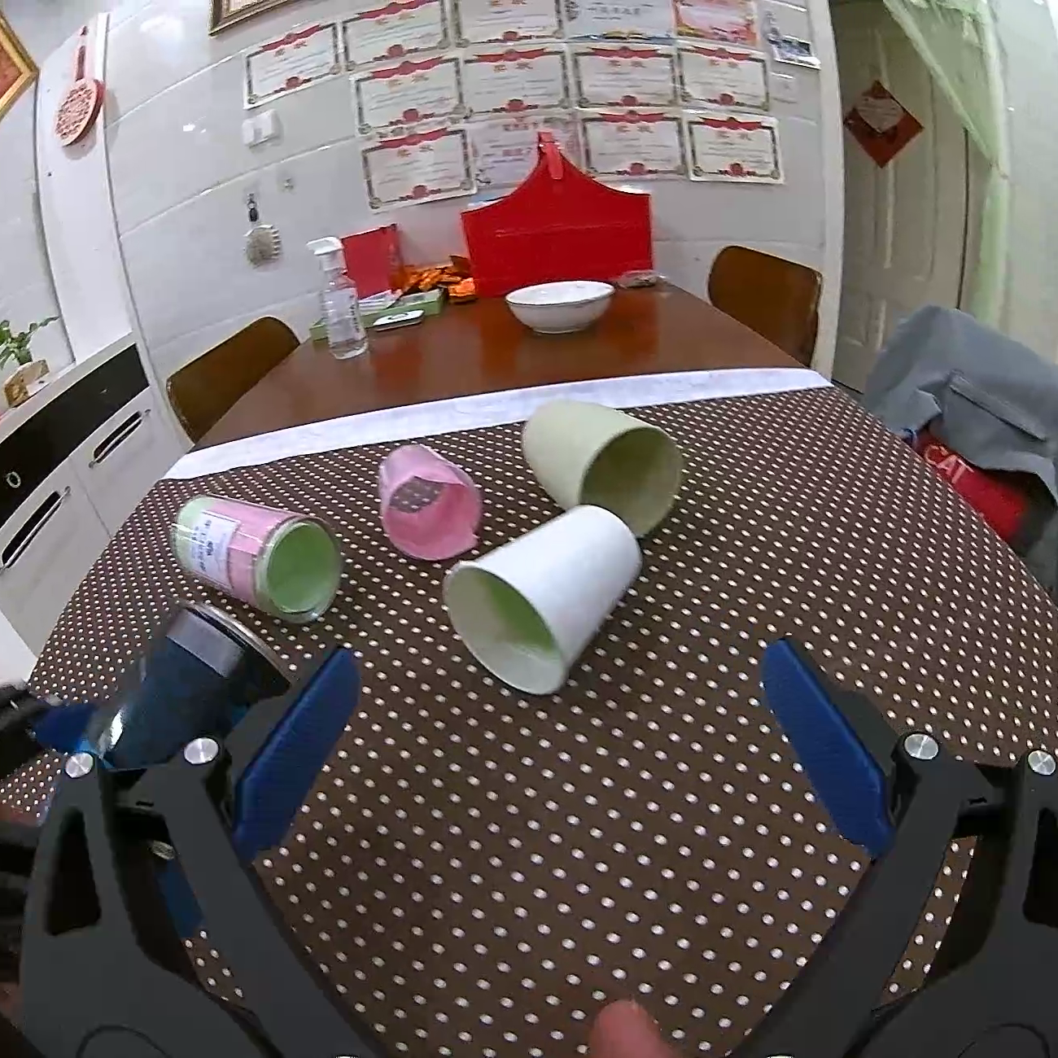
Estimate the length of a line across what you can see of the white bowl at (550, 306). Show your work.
Actual size ≈ 14.4 cm
Edges: (513, 312), (609, 302)
Size in the image = √((609 - 513)² + (312 - 302)²) = 97 px
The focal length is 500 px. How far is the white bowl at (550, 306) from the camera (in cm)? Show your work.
Depth = focal length · actual size / size in the image = 500 · 14.4 / 97 = 74.2 cm
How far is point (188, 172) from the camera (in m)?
0.860
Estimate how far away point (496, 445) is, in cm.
45.0
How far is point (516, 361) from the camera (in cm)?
64.0
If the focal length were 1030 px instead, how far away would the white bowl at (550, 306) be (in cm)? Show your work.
Depth = focal length · actual size / size in the image = 1030 · 14.4 / 97 = 152.9 cm
